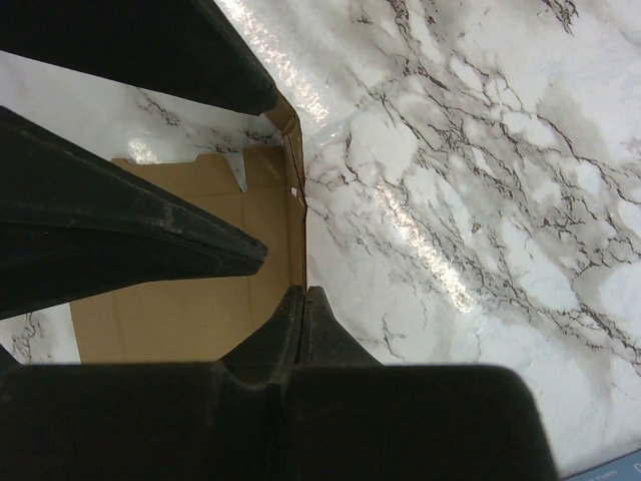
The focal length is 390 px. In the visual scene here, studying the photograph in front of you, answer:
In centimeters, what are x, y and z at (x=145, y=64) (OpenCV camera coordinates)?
(-4.8, -4.9, 10.6)

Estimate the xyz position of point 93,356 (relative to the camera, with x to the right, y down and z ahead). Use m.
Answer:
(-0.141, 0.070, 0.239)

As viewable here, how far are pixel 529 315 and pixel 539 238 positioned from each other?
0.049 meters

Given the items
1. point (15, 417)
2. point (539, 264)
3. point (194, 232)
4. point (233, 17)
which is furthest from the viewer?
point (539, 264)

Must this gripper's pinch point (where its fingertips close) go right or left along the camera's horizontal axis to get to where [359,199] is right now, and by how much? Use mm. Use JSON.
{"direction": "right", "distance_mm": 27}

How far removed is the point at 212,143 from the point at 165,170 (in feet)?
0.102

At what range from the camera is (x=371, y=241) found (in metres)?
0.234

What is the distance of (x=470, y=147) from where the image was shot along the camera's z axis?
22.5cm

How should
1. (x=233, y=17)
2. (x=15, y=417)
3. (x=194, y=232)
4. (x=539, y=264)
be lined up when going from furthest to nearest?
(x=539, y=264) → (x=233, y=17) → (x=194, y=232) → (x=15, y=417)

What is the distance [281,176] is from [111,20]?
5.25 inches

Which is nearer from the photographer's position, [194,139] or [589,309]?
[194,139]

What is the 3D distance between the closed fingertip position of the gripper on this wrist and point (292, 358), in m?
0.067

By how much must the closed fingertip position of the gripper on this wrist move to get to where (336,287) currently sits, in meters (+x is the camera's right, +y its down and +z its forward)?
(0.014, 0.007, 0.090)

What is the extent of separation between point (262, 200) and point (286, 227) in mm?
20

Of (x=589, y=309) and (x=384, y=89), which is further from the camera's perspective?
(x=589, y=309)

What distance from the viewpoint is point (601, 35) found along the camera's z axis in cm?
21.5

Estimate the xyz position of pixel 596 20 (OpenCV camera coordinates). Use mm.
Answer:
(150, -122, 214)

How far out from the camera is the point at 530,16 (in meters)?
0.212

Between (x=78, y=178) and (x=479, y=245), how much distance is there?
221 millimetres

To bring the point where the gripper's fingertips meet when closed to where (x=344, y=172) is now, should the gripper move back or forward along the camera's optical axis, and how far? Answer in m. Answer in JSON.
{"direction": "forward", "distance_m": 0.076}

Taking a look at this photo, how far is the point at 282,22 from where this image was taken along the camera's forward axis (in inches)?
8.20

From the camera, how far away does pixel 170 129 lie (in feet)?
0.712

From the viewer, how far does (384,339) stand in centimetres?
24.6

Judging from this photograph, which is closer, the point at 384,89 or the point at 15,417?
the point at 15,417

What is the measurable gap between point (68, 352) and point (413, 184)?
0.234 metres

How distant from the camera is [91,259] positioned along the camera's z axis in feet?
0.274

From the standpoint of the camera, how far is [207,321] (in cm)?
23.6
